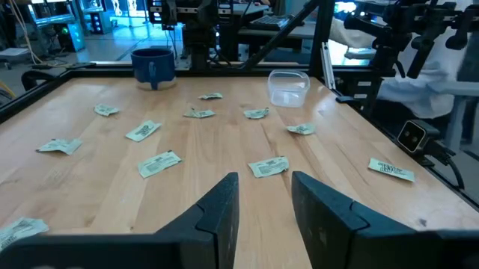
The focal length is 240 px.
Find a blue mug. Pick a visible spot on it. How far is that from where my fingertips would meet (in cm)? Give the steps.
Where the fingertips would meet: at (263, 179), depth ≈ 11.0 cm
Blue mug: at (152, 60), depth ≈ 57.1 cm
Ahead = object depth - fingertip depth = 57.1 - 11.0 = 46.1 cm
Right of the fingertips ≈ -22.1 cm
Down from the fingertips ≈ -20.1 cm
Distance = √(ahead² + right² + down²) = √(46.1² + (-22.1)² + (-20.1)²) = 54.9 cm
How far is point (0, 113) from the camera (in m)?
0.454
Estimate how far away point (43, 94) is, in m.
0.567
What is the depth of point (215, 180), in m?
0.336
